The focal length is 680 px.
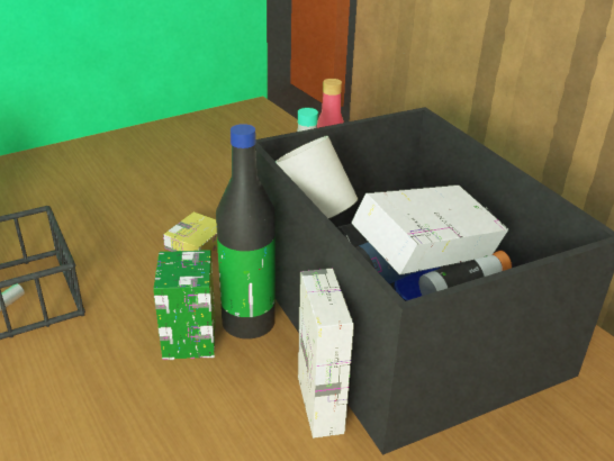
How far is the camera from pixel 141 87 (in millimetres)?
1465

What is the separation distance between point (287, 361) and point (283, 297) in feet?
0.344

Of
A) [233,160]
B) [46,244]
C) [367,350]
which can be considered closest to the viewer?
[367,350]

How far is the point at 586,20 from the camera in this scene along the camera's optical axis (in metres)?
1.177

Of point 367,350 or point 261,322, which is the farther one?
point 261,322

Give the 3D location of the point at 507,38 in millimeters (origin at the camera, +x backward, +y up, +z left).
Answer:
(-1332, 374, -392)

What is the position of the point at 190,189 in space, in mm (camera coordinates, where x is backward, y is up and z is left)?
(-1276, 77, 219)

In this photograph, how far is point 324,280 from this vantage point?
774 millimetres

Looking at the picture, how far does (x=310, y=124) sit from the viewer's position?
3.338 ft

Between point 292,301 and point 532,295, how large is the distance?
0.332m

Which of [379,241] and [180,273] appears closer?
[379,241]

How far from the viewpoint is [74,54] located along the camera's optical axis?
1353 mm

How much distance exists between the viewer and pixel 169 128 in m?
1.490

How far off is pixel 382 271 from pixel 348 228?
198mm

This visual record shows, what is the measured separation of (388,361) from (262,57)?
105.2 centimetres

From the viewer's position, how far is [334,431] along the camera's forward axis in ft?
2.647

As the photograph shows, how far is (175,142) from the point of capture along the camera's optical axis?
1.437m
